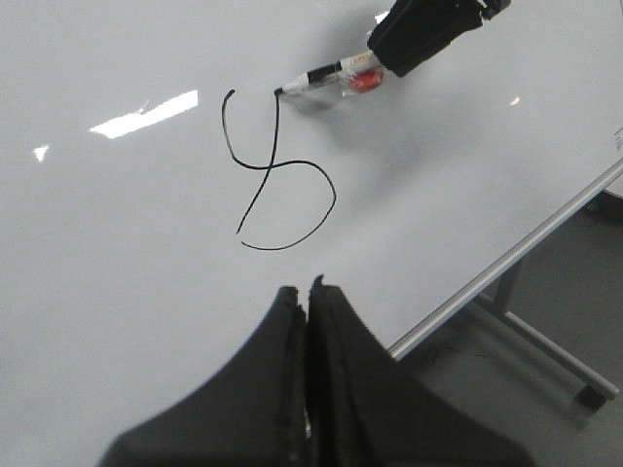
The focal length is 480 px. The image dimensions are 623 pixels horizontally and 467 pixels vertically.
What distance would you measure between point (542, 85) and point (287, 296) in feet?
1.752

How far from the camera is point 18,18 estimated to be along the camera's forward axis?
0.298m

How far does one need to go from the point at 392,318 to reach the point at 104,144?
0.966ft

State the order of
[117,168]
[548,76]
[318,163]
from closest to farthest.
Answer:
[117,168] → [318,163] → [548,76]

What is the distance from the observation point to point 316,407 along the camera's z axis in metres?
0.097

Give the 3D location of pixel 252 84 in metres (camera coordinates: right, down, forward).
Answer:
(-0.047, -0.101, 0.378)

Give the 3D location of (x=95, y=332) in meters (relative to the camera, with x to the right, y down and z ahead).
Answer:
(-0.148, 0.082, 0.328)

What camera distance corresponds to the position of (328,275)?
419 millimetres

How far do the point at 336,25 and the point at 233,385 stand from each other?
1.277 ft

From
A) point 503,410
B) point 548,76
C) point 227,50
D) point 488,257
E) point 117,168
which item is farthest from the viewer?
point 503,410

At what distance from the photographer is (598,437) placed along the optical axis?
1160mm

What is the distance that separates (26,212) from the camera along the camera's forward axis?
30.5 centimetres

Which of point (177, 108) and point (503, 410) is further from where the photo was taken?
point (503, 410)

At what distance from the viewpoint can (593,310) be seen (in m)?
1.437

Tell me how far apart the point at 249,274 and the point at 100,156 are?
14.0cm

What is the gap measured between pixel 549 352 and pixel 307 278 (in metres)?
1.157

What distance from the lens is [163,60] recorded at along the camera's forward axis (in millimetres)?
343

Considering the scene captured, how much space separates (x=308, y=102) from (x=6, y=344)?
27.7 centimetres

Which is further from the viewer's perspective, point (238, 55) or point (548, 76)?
point (548, 76)

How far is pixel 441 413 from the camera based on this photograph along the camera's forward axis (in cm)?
6.8

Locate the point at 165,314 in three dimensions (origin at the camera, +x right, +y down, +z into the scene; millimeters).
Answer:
(-107, 75, 351)

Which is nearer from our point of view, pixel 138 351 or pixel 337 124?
pixel 138 351

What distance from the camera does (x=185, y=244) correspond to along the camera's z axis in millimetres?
356
